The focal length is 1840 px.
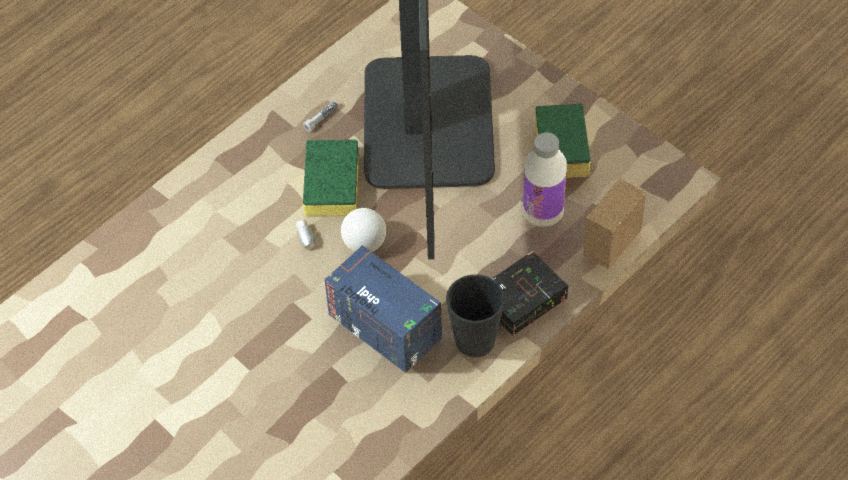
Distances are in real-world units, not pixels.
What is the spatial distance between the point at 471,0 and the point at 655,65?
366 mm

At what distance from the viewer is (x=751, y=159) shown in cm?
315.5

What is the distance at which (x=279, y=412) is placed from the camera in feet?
7.177

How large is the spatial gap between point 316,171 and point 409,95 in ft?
0.506

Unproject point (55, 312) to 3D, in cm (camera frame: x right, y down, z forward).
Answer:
(-45.7, 9.0, 227.9)

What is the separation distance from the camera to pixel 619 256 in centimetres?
230.6

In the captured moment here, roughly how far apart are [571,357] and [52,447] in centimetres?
102.0

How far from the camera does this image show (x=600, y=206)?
225.4cm

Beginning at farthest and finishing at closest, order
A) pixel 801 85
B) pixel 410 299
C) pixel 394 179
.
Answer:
1. pixel 801 85
2. pixel 394 179
3. pixel 410 299

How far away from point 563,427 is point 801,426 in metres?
0.368

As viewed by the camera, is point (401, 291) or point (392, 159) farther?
point (392, 159)

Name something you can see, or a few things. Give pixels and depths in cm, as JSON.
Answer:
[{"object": "bottle", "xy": [544, 182], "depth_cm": 226.3}, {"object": "sponge", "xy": [330, 177], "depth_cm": 235.5}]

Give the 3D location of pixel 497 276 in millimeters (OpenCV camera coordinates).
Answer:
(90, 45, 2260)

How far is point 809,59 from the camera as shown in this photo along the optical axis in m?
3.284

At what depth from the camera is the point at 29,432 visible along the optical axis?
2180mm

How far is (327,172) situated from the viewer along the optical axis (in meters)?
2.360

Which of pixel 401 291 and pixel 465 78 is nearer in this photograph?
pixel 401 291

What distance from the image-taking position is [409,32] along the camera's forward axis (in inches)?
88.83
